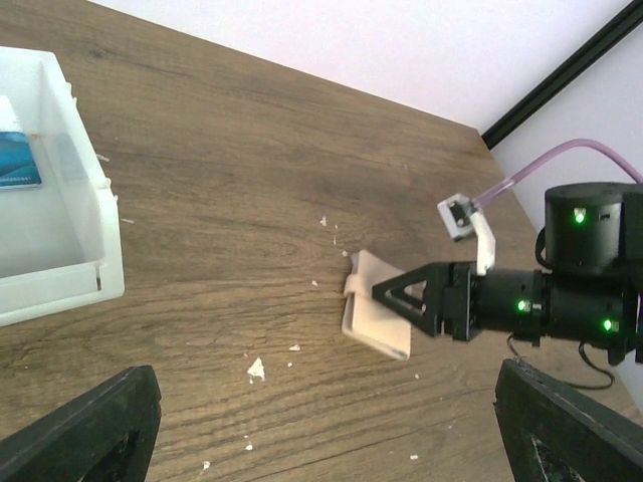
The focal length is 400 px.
Query: I'm trying to figure out where the bluish credit card is compared to the tips of the gripper fingers. Can you give me x, y, z in cm? The axes follow the camera: x right, y down, z forward.
Result: -23.7, -9.2, 20.4
